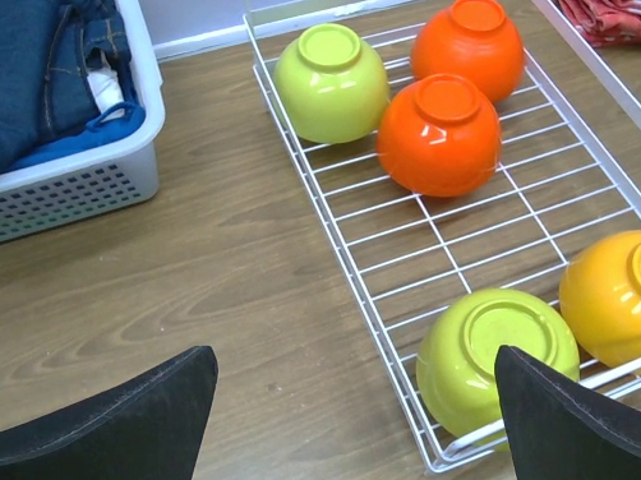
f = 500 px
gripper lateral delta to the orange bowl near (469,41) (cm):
9.0 right
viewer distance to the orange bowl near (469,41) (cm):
44.1
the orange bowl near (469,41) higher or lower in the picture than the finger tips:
higher
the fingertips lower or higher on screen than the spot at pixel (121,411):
higher
